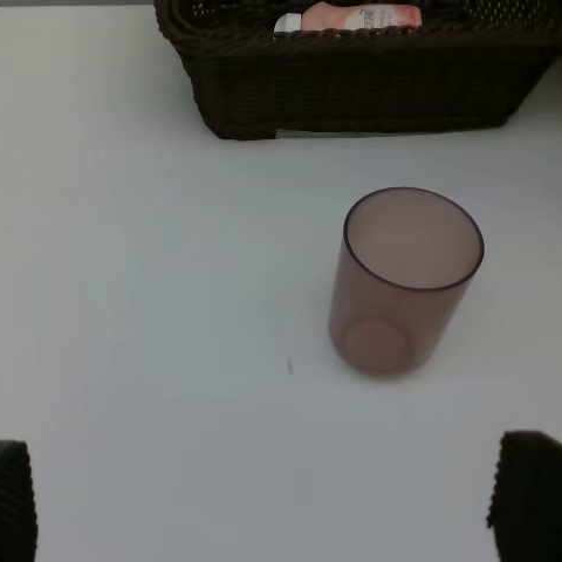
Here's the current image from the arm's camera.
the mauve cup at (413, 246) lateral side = right
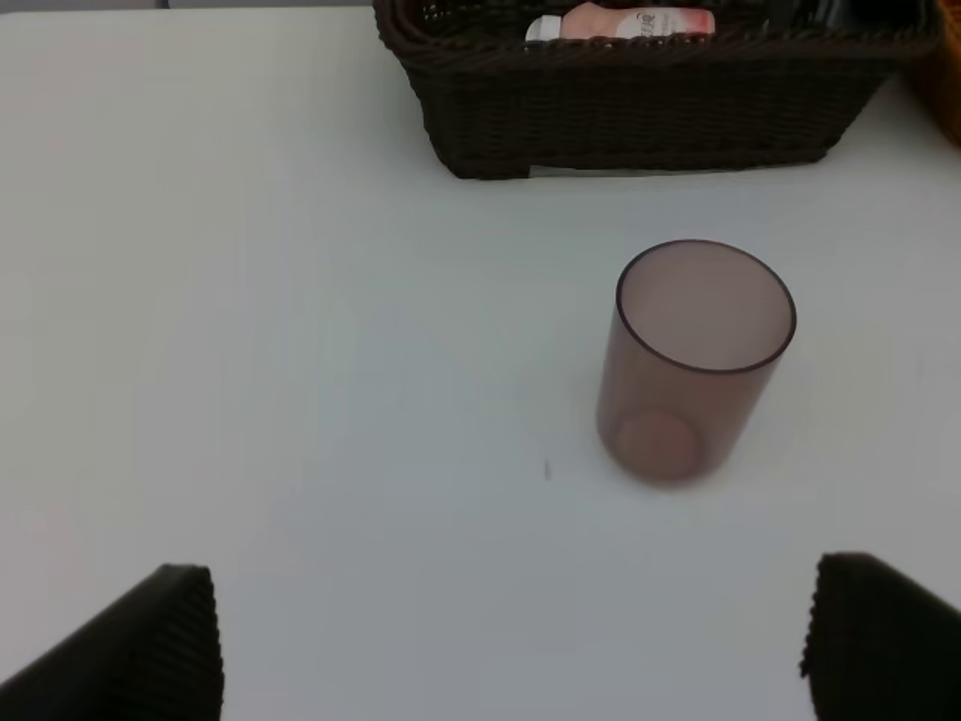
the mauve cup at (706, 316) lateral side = right
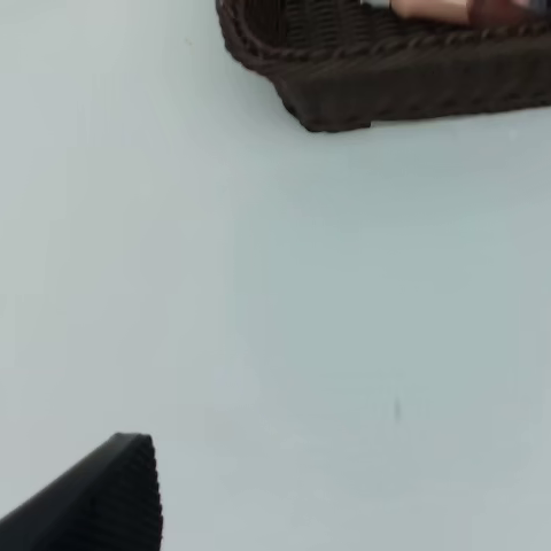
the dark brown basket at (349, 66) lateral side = left
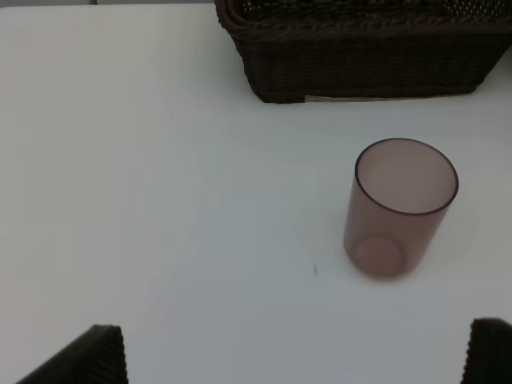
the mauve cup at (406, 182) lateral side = right
